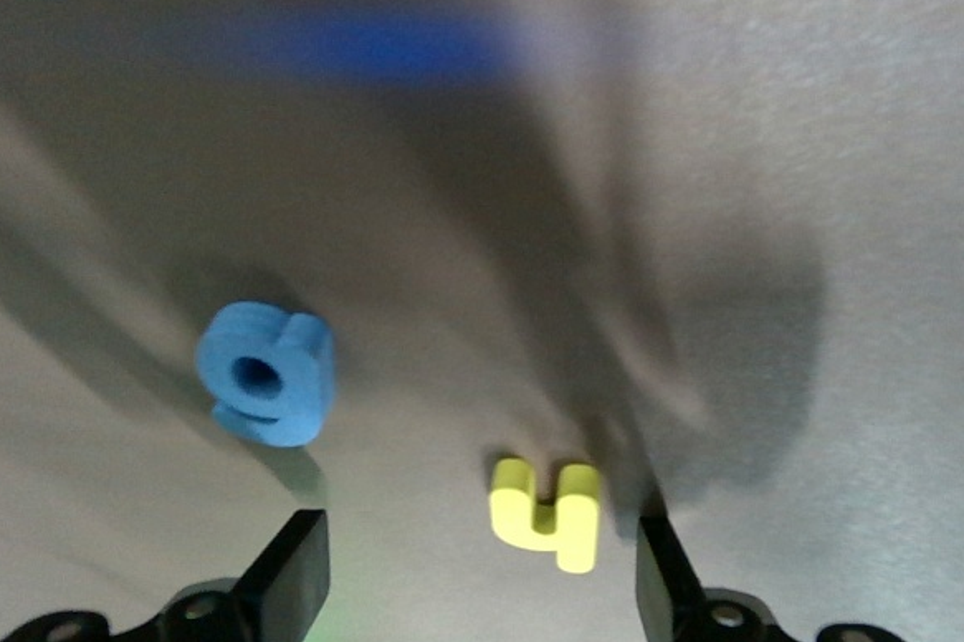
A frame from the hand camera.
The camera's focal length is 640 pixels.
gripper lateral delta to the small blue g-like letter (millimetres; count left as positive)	35
